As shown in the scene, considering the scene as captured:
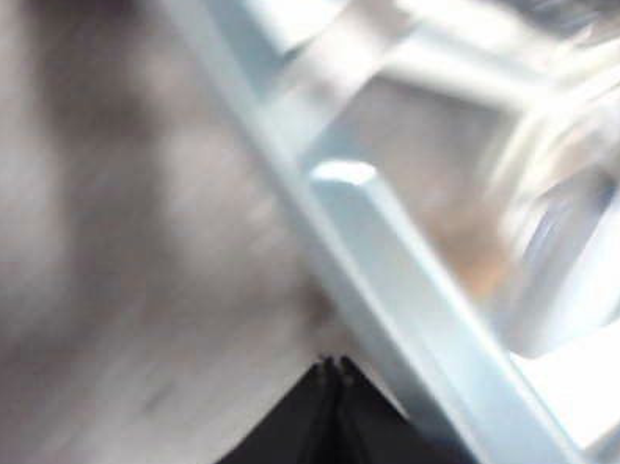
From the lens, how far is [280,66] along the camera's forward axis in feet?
0.44

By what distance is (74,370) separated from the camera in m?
0.17

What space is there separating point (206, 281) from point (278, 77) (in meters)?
0.09

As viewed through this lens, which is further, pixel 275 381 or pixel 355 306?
pixel 275 381

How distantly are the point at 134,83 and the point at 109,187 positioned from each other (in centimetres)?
3.6

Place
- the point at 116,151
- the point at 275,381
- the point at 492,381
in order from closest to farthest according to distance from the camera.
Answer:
the point at 492,381 < the point at 116,151 < the point at 275,381

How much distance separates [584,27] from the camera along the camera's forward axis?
11.95 inches

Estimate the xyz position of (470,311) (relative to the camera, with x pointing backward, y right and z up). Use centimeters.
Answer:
(-12.0, 2.7, -1.3)

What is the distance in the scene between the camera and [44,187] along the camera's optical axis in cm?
17.7

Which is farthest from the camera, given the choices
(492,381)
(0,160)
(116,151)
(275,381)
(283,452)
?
(275,381)

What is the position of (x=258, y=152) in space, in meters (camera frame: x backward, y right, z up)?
(-0.121, -0.009, 0.013)

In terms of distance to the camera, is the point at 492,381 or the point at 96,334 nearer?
the point at 492,381

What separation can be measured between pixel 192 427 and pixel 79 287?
0.156 feet

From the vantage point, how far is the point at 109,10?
0.684ft

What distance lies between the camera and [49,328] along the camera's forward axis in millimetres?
167

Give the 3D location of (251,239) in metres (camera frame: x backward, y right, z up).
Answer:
(-0.228, -0.019, -0.002)

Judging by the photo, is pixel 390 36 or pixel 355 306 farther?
pixel 390 36

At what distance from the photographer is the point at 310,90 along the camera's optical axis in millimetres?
133

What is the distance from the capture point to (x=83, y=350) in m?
0.17

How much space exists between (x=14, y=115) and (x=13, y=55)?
0.64 inches

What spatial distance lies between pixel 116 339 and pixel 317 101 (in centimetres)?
8.5

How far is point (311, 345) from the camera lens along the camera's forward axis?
23.6 cm
